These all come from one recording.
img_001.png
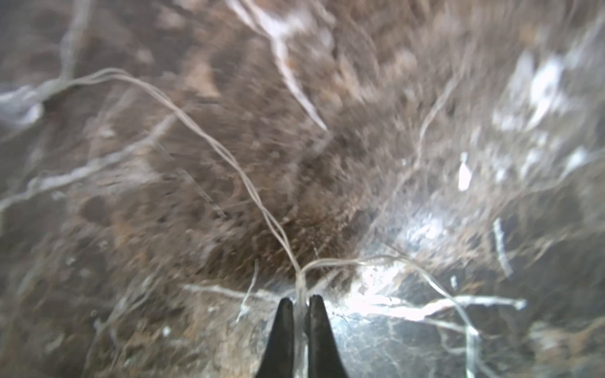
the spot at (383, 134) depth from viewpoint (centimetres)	10
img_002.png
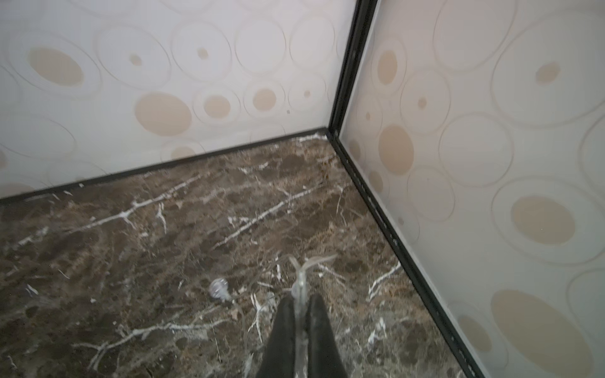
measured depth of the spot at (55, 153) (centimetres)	44
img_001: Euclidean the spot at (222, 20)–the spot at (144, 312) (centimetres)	15
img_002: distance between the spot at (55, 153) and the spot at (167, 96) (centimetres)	26
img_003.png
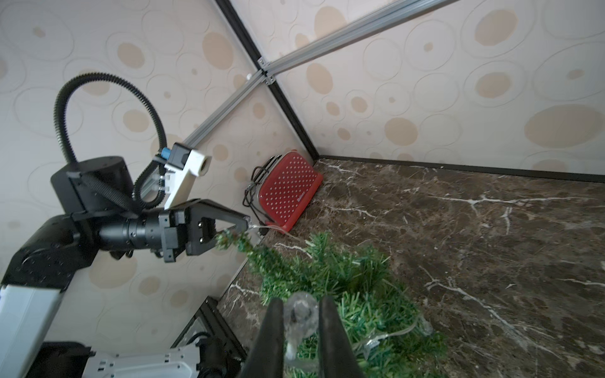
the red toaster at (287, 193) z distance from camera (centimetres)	77
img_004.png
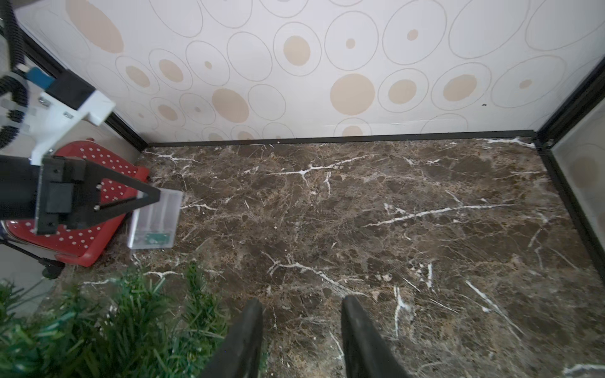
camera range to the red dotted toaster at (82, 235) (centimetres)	50
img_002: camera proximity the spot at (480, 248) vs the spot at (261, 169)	spot at (480, 248)
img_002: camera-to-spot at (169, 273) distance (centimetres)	38
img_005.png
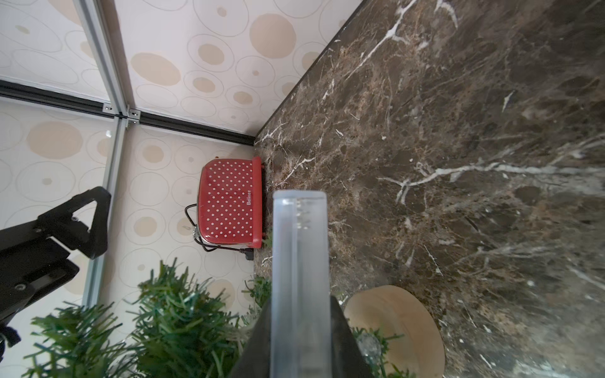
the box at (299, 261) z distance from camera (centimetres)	8
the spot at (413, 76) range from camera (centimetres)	28
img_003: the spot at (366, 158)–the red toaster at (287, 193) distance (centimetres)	33
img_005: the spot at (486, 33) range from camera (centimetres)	22
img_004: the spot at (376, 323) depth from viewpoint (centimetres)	35
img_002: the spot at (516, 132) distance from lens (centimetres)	26
